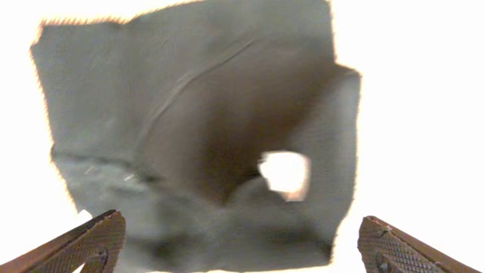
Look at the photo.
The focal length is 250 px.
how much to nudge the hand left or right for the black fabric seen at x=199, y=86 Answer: Roughly 3.2 cm to the left for the black fabric seen at x=199, y=86.
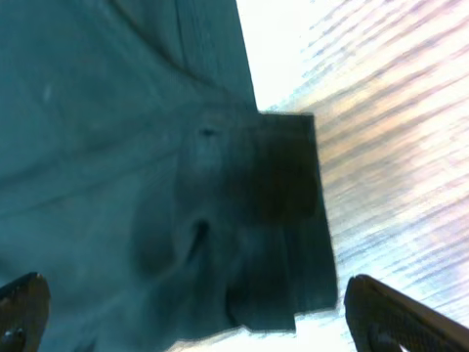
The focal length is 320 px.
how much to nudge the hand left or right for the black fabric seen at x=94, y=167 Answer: Roughly 5.7 cm to the left for the black fabric seen at x=94, y=167.
